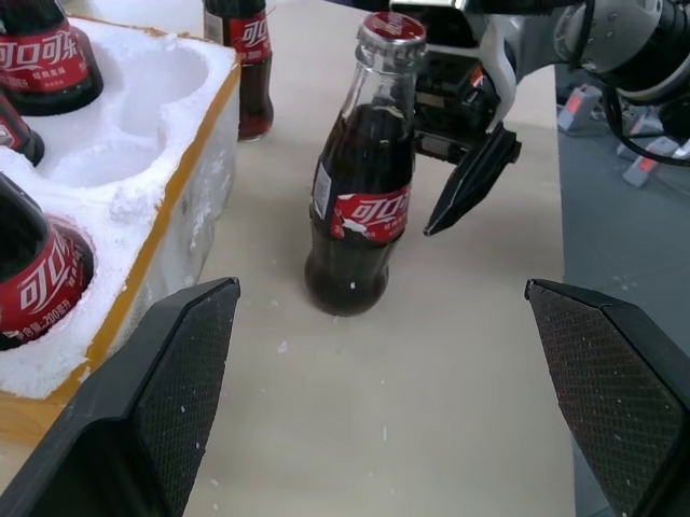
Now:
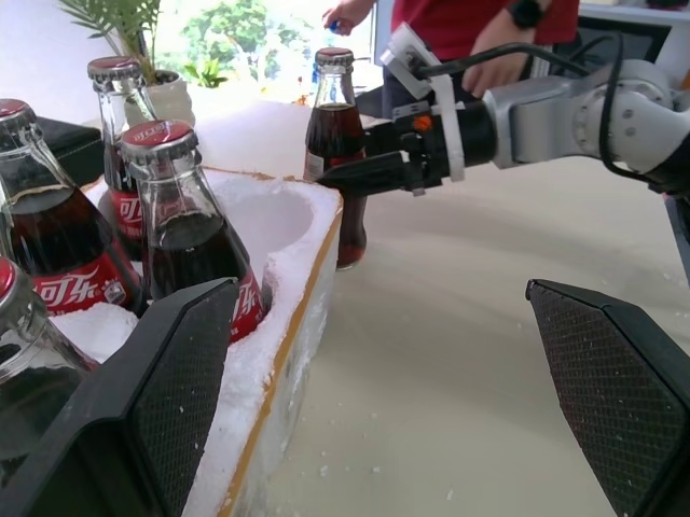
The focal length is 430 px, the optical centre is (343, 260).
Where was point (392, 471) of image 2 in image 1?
[288, 301]
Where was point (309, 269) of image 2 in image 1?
[202, 117]
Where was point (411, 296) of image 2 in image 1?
[313, 164]
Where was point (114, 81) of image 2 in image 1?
out of view
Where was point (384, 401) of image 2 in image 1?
[283, 249]
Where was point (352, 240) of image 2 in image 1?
[257, 111]
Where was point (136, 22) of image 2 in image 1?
out of view
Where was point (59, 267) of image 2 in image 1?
out of view
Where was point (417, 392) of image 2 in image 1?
hidden
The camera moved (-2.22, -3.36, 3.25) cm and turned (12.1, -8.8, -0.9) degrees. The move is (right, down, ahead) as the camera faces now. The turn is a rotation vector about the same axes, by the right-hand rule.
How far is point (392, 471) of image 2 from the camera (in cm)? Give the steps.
Match in image 1: (288, 301)
Lens distortion: small
Corrected for the turn = (288, 301) rotated by (-12.1, 8.8, 0.9) degrees = (352, 395)
Shift in y = 395 - 471 = -76 px
Pixels from centre = 395 - 260 = 135 px
Depth = (focal length * move down - pixels from centre * move ahead) / shift = (430 * (-3.36) - 135 * 3.25) / (-76) = (-1444.8 - 438.75) / (-76) = -1883.55 / (-76) = 24.8 cm
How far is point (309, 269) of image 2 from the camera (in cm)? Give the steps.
Match in image 1: (202, 117)
Lens distortion: small
Corrected for the turn = (202, 117) rotated by (-12.1, 8.8, 0.9) degrees = (278, 214)
Shift in y = 214 - 269 = -55 px
Pixels from centre = 214 - 260 = -46 px
Depth = (focal length * move down - pixels from centre * move ahead) / shift = (430 * (-3.36) - (-46) * 3.25) / (-55) = (-1444.8 - (-149.5)) / (-55) = -1295.3 / (-55) = 23.6 cm
